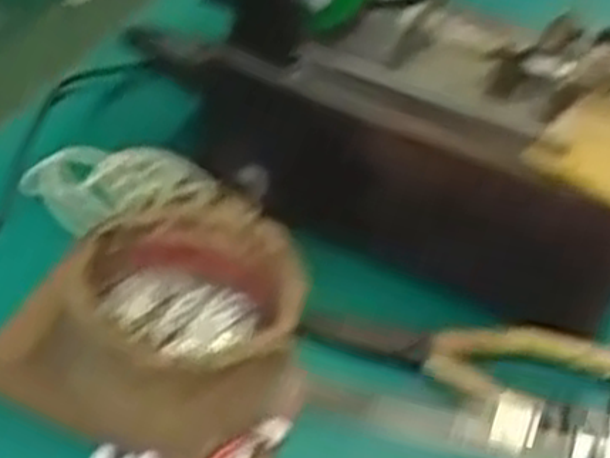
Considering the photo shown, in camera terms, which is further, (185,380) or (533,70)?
(533,70)

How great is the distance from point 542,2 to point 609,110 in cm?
46.9

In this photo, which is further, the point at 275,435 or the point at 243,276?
the point at 243,276

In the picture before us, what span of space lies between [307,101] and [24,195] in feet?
0.42

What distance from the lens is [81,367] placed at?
0.36 m

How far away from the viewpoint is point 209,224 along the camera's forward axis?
407 mm

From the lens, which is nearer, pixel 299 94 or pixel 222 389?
pixel 222 389

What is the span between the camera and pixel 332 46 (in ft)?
1.44

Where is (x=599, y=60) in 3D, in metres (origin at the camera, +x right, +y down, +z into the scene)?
(0.117, -0.068, 0.449)

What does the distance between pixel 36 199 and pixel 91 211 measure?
2.4 cm

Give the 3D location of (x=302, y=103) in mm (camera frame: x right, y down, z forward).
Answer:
(-1, -50, 430)

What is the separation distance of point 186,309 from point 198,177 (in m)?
0.07

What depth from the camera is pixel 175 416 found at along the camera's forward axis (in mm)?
363

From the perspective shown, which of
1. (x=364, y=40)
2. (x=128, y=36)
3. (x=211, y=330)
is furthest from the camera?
(x=128, y=36)

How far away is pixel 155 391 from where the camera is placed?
35.5cm

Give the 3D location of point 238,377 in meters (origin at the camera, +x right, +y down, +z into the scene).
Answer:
(-0.022, 0.049, 0.359)

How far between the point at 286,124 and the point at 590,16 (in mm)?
530

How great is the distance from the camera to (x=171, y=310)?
413 millimetres

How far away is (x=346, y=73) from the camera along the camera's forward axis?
433 mm

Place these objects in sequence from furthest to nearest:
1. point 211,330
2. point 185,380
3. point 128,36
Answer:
point 128,36, point 211,330, point 185,380

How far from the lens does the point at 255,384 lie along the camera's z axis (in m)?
0.37

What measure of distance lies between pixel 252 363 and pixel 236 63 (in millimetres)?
138

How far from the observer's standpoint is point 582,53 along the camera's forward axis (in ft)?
1.47
